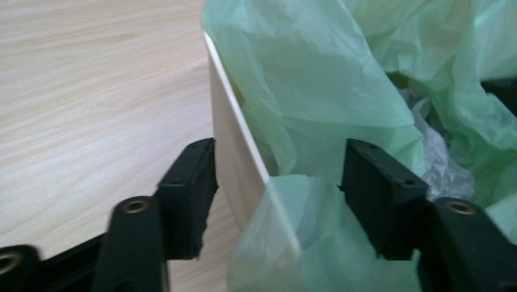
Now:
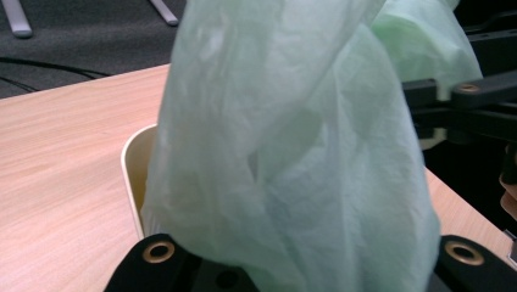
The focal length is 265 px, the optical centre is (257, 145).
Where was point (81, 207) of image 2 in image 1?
[167, 85]
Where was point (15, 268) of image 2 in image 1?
[111, 134]
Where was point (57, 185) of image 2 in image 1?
[144, 58]
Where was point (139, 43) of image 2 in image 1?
out of view
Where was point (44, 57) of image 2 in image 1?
out of view
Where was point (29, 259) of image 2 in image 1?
[123, 128]
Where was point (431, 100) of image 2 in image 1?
moved
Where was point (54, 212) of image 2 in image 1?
[142, 85]
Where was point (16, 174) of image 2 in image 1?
[104, 40]
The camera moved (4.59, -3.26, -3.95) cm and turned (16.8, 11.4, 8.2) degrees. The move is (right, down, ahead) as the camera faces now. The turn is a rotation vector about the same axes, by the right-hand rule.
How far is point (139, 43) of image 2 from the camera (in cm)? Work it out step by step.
Match in image 1: out of view, so can't triangulate
Depth by eye: about 144.5 cm
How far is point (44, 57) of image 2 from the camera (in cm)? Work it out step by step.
Match in image 1: out of view, so can't triangulate
Depth by eye: about 119.3 cm
